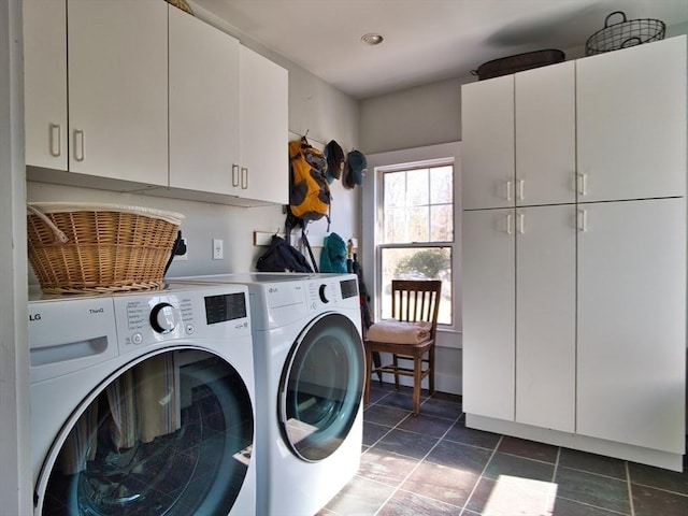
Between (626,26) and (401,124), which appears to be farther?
(401,124)

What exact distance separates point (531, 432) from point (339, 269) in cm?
163

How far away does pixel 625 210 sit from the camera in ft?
6.85

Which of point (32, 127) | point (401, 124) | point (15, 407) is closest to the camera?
point (15, 407)

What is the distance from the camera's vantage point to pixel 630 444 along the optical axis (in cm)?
208

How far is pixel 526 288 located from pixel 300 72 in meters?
2.12

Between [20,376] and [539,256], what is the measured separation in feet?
7.80

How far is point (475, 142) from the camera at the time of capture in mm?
2498

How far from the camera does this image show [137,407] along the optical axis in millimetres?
975

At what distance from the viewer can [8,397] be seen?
0.45 m

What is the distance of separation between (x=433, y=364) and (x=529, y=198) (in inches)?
56.5

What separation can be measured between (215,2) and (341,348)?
1893 mm

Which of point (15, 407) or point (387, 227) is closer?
point (15, 407)

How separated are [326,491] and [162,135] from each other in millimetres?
1569

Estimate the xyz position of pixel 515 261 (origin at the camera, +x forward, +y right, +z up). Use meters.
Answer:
(2.38, 1.01, -0.02)

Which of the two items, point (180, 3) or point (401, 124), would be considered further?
point (401, 124)

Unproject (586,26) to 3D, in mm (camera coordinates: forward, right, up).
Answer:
(2404, 1448, 1383)

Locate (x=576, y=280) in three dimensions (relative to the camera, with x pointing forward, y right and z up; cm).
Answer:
(220, 127, -12)

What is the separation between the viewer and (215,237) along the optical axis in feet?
7.32

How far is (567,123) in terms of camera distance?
2227 mm

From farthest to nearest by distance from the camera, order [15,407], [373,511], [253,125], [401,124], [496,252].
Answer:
[401,124]
[496,252]
[253,125]
[373,511]
[15,407]

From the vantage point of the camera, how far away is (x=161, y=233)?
3.94 feet

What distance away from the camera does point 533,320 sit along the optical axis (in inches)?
91.4
